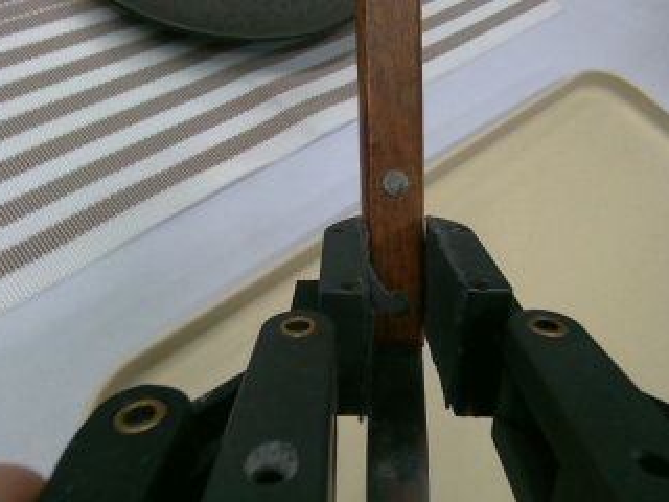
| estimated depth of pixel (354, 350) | 75 millimeters. |
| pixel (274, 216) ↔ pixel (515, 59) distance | 221 millimeters. |
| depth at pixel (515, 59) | 321 millimeters. |
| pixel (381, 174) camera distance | 93 millimeters. |
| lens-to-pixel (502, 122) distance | 266 millimeters. |
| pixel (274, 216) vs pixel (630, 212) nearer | Pixel (274, 216). |
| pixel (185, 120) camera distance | 245 millimeters. |
